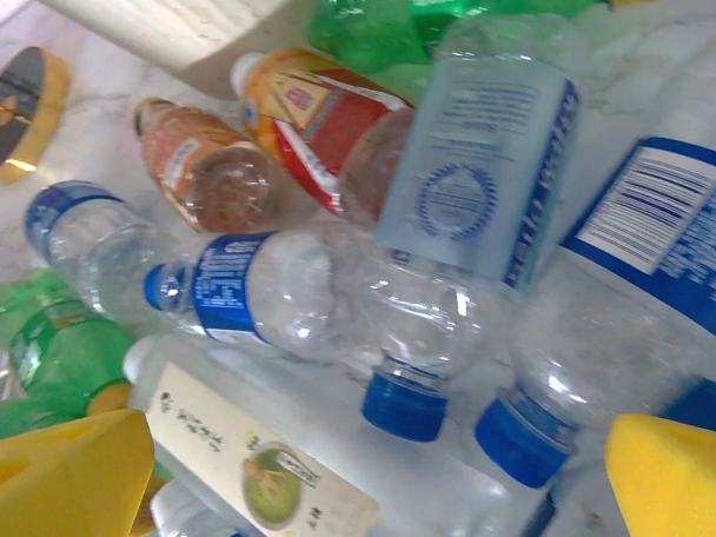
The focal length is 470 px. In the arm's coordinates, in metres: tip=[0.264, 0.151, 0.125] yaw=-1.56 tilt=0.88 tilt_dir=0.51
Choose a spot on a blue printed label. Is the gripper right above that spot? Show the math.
Blue printed label: at (668, 225)
Spot straight below the gripper: (490, 425)
Gap right in the picture ≈ 0.060 m
Gap up in the picture ≈ 0.053 m
Picture right, in the arm's axes = (cos(yaw), sin(yaw)) = (cos(-1.56), sin(-1.56)) = (0.011, -1.000)
Picture up, in the arm's axes = (-sin(yaw), cos(yaw)) = (1.000, 0.011)
Move = gap right · picture right + gap up · picture up = 0.060 · (0.011, -1.000) + 0.053 · (1.000, 0.011) = (0.054, -0.059) m
Goal = tip + move = (0.264, 0.151) + (0.054, -0.059) = (0.318, 0.092) m
Length of the move = √(0.054² + (-0.059)²) = 0.080 m
Lined up (within 0.02 m)? 0.080 ≥ 0.02, so no
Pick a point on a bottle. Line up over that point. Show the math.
Bottle: at (640, 302)
Spot straight below the gripper: (490, 425)
Gap right in the picture ≈ 0.049 m
Gap up in the picture ≈ 0.033 m
Picture right, in the arm's axes = (cos(yaw), sin(yaw)) = (cos(-1.56), sin(-1.56)) = (0.011, -1.000)
Picture up, in the arm's axes = (-sin(yaw), cos(yaw)) = (1.000, 0.011)
Move = gap right · picture right + gap up · picture up = 0.049 · (0.011, -1.000) + 0.033 · (1.000, 0.011) = (0.034, -0.049) m
Goal = tip + move = (0.264, 0.151) + (0.034, -0.049) = (0.298, 0.102) m
Length of the move = √(0.034² + (-0.049)²) = 0.060 m
Lined up before the move (within 0.02 m)? 0.060 ≥ 0.02, so no
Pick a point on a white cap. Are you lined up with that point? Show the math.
White cap: at (143, 347)
Spot straight below the gripper: (490, 425)
Gap right in the picture ≈ -0.189 m
Gap up in the picture ≈ 0.035 m
Picture right, in the arm's axes = (cos(yaw), sin(yaw)) = (cos(-1.56), sin(-1.56)) = (0.011, -1.000)
Picture up, in the arm's axes = (-sin(yaw), cos(yaw)) = (1.000, 0.011)
Move = gap right · picture right + gap up · picture up = -0.189 · (0.011, -1.000) + 0.035 · (1.000, 0.011) = (0.033, 0.189) m
Goal = tip + move = (0.264, 0.151) + (0.033, 0.189) = (0.297, 0.340) m
Length of the move = √(0.033² + 0.189²) = 0.192 m
Lined up (within 0.02 m)? 0.192 ≥ 0.02, so no
